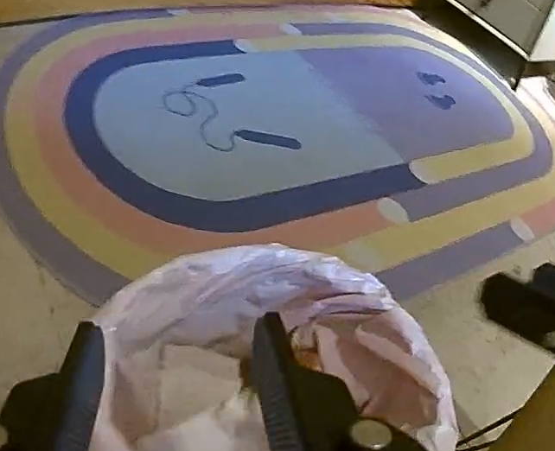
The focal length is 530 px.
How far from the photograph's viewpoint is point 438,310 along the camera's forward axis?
2.661 ft

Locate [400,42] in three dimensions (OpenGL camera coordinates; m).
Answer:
(0.372, 0.520, -1.459)

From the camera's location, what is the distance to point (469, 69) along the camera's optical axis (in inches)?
58.34

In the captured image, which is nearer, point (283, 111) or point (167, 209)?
point (167, 209)

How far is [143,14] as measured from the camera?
47.82 inches

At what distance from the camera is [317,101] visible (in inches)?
44.03

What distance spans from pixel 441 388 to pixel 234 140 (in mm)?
675

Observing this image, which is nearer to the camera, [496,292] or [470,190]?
[496,292]

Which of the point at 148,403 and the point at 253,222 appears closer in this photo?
the point at 148,403

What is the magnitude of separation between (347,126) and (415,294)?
0.412 meters

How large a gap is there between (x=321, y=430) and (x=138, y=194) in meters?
0.758

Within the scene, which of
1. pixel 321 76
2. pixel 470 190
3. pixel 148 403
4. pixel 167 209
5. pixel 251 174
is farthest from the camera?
pixel 321 76

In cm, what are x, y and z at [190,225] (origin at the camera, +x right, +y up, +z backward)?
(-13.0, 0.1, -79.3)

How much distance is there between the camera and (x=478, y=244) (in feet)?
3.104

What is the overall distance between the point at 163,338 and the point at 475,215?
0.770 meters

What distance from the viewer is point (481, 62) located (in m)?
1.557

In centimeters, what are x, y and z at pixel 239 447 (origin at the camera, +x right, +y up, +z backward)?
(-2.4, -16.4, -37.0)

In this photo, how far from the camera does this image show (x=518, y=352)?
79.7 cm

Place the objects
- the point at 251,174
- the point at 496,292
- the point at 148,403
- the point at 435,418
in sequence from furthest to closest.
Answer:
the point at 251,174 > the point at 148,403 > the point at 435,418 > the point at 496,292

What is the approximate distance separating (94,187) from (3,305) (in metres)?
0.251

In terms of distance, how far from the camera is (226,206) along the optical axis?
0.838 m

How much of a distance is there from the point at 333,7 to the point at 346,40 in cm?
21.6

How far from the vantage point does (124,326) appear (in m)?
0.359
